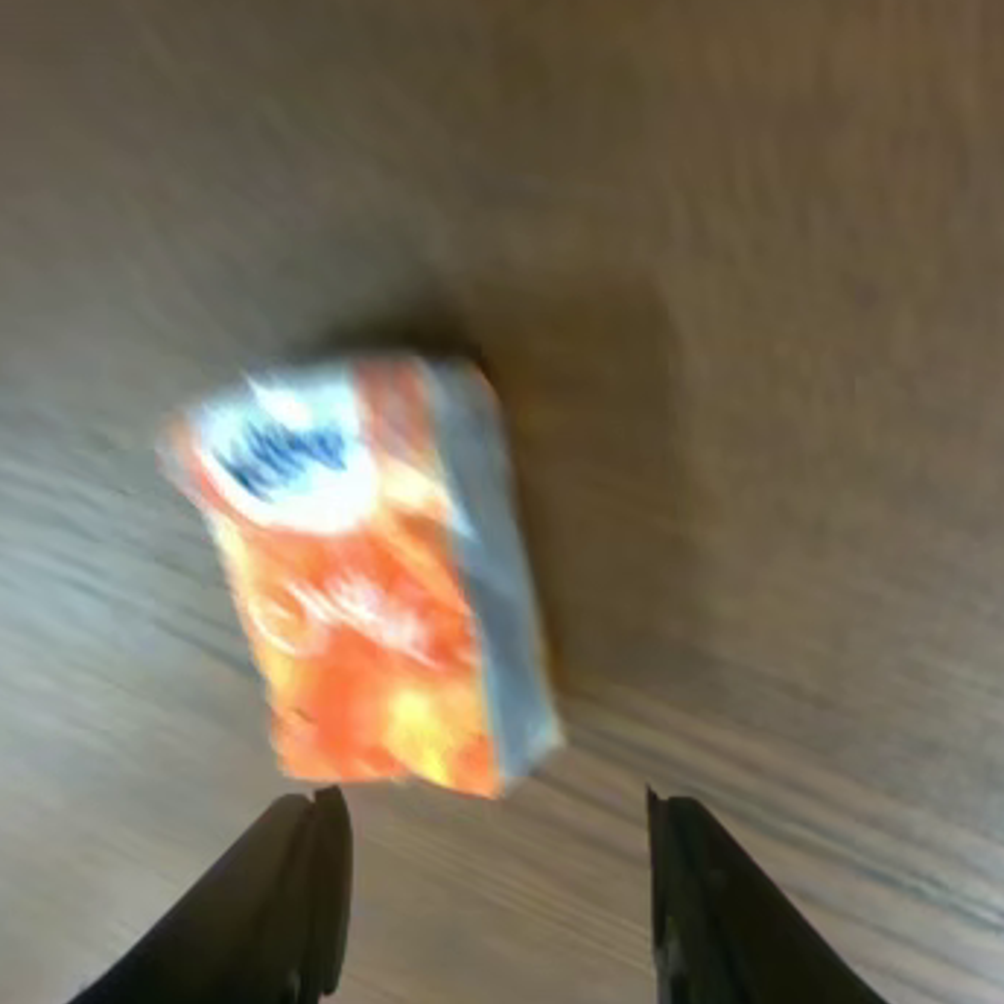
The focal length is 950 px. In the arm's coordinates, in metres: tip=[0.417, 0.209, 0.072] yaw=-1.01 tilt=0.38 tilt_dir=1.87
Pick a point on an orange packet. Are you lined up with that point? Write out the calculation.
Orange packet: at (337, 462)
Spot straight below the gripper: (639, 573)
Gap right in the picture ≈ -0.041 m
Gap up in the picture ≈ 0.022 m
Picture right, in the arm's axes = (cos(yaw), sin(yaw)) = (cos(-1.01), sin(-1.01)) = (0.532, -0.847)
Picture up, in the arm's axes = (-sin(yaw), cos(yaw)) = (0.847, 0.532)
Move = gap right × picture right + gap up × picture up = -0.041 × (0.532, -0.847) + 0.022 × (0.847, 0.532) = (-0.003, 0.046) m
Target = tip + move = (0.417, 0.209) + (-0.003, 0.046) = (0.414, 0.255) m
Length of the move = √((-0.003)² + 0.046²) = 0.046 m
Lined up (within 0.02 m)? 0.046 ≥ 0.02, so no
